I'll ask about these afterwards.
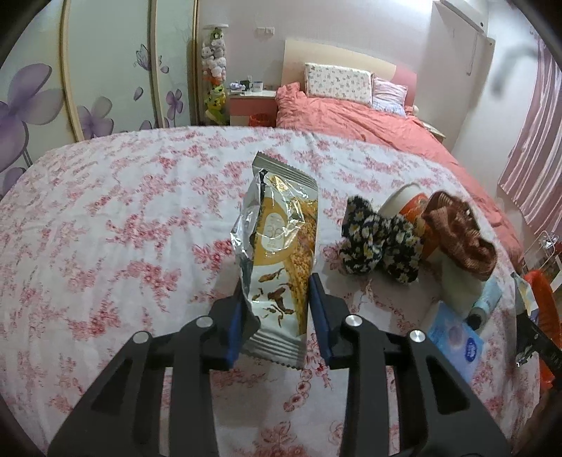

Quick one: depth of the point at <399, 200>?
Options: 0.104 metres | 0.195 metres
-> 0.195 metres
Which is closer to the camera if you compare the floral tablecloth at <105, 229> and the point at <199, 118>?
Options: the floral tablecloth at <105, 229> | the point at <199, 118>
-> the floral tablecloth at <105, 229>
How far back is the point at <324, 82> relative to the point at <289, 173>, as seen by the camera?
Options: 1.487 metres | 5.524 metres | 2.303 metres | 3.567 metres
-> 1.487 metres
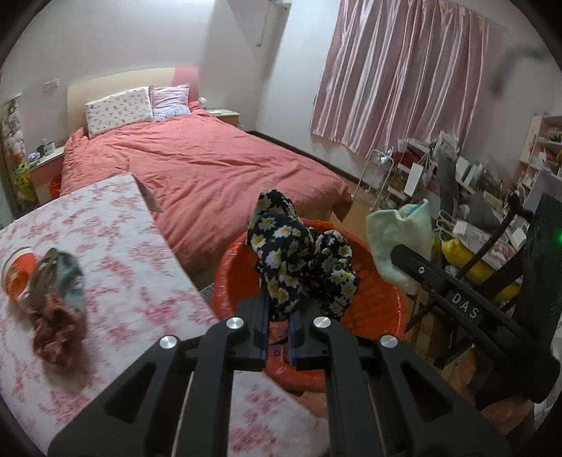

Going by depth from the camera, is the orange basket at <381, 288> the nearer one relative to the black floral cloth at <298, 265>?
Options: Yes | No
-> No
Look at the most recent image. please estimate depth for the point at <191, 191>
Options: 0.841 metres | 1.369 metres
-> 0.841 metres
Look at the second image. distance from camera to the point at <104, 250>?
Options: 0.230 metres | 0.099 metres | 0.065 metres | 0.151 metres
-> 0.230 metres
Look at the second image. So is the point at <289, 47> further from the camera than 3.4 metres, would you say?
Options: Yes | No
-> No
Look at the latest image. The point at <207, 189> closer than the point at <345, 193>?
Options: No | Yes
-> Yes
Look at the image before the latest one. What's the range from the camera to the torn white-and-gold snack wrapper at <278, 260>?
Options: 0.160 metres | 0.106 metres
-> 0.106 metres
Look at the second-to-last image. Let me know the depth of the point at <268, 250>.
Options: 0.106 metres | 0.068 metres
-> 0.106 metres
